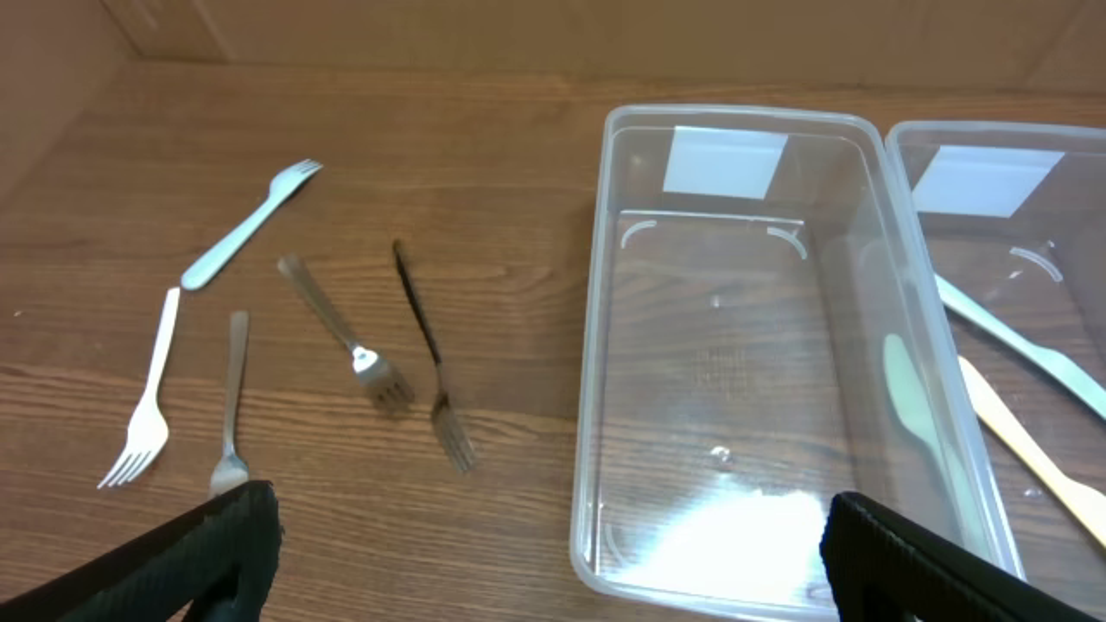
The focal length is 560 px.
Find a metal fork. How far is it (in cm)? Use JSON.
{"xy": [382, 380], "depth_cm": 39.3}
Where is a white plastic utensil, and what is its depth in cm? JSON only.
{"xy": [1077, 495], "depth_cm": 33.4}
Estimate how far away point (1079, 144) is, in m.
0.371
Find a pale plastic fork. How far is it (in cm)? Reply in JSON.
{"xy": [298, 173], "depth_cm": 50.1}
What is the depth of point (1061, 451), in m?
0.355
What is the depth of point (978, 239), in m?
0.445
